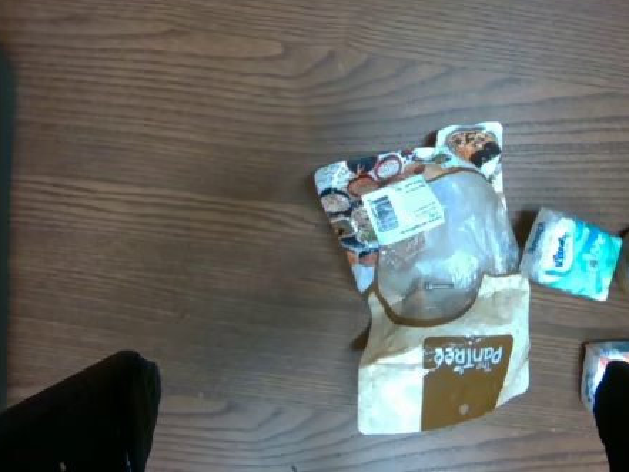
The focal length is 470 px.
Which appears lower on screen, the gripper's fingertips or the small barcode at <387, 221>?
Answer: The gripper's fingertips
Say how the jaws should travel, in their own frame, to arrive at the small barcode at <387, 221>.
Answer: 0.009 metres to the right / 0.070 metres down / 0.211 metres forward
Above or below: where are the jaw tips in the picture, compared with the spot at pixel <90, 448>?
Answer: Above
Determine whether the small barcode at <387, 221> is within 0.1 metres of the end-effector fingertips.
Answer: Nope
